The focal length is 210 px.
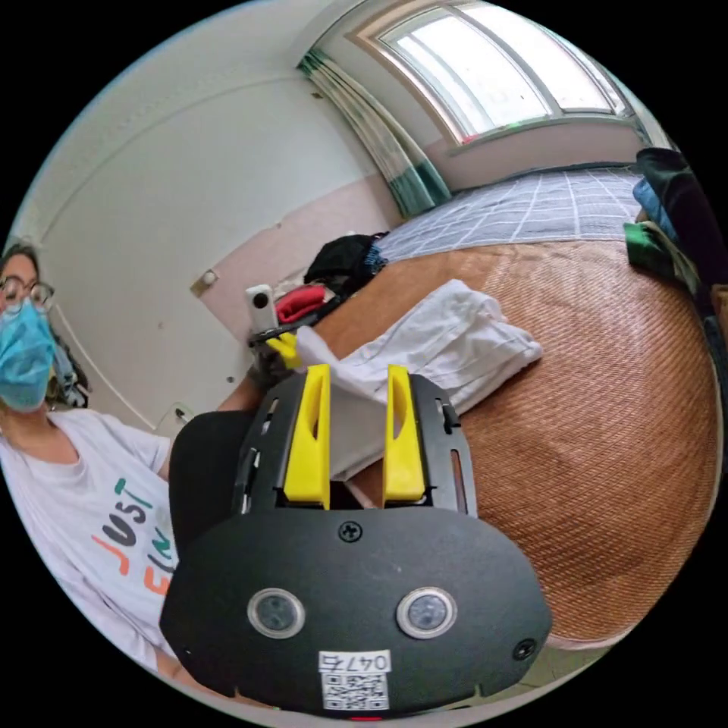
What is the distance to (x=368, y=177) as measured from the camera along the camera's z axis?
5.136ft

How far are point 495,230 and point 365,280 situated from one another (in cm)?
52.0

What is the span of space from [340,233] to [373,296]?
4.210 ft

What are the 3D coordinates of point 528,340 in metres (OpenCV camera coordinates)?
(0.206, -0.037, 0.225)

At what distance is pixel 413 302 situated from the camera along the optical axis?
0.498 m

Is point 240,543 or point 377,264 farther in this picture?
point 377,264

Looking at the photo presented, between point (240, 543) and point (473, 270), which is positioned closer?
point (240, 543)

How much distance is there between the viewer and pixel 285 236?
132.9cm

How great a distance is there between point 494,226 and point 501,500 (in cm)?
83.2

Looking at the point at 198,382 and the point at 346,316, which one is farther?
the point at 198,382

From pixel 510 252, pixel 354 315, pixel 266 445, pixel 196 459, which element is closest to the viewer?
pixel 266 445

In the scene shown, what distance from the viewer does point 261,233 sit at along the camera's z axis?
1.229 meters

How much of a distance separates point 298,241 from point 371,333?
1.358 m

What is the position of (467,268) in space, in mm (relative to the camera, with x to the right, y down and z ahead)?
(256, -256, 472)

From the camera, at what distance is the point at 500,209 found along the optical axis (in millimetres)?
684

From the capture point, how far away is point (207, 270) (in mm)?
1094

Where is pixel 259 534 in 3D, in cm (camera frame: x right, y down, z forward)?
(-2.8, 4.3, 4.2)

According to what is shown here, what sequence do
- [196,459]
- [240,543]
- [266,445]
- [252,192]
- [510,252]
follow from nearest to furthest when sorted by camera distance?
[240,543] → [266,445] → [196,459] → [510,252] → [252,192]

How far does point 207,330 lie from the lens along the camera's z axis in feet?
3.891

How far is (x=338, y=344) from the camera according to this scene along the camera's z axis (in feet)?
1.822

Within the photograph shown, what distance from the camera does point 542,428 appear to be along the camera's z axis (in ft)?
0.549

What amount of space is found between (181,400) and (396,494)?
1.708 meters

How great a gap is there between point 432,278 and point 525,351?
0.393 meters
